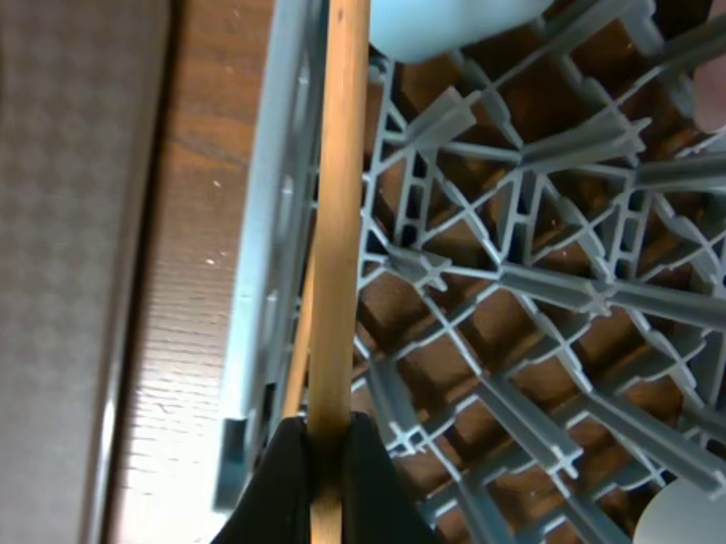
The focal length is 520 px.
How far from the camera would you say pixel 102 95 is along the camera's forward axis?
23.4 centimetres

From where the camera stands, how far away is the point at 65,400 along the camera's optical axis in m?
0.246

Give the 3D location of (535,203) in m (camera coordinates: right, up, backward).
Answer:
(0.077, 0.031, -0.241)

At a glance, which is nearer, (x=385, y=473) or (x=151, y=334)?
(x=385, y=473)

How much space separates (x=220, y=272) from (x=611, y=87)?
7.96 inches

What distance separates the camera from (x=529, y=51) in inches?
9.36

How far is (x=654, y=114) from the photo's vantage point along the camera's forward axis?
0.248 meters

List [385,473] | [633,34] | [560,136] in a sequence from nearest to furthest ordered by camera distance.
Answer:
[385,473] → [560,136] → [633,34]

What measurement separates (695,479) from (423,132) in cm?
15.3

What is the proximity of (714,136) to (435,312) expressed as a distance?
14.3 cm

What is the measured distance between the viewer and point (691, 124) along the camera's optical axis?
246mm

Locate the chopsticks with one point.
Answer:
[336,198]

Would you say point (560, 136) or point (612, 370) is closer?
point (560, 136)

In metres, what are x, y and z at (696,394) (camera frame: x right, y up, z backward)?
(0.157, -0.058, -0.257)

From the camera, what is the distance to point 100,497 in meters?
0.252

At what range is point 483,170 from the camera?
0.241m

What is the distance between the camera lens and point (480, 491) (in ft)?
0.821

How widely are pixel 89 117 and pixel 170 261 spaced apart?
0.079m
